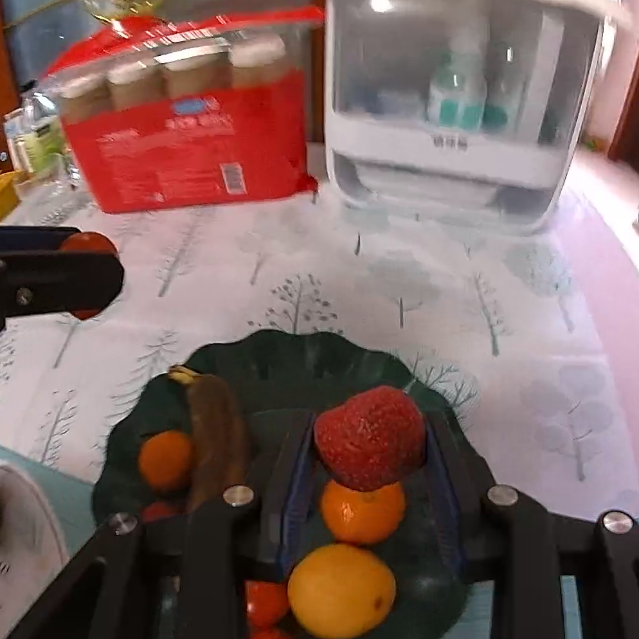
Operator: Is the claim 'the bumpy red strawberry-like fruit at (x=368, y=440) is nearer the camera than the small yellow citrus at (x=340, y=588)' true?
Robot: yes
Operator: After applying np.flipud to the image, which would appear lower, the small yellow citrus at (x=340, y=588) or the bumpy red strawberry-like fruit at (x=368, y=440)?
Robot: the bumpy red strawberry-like fruit
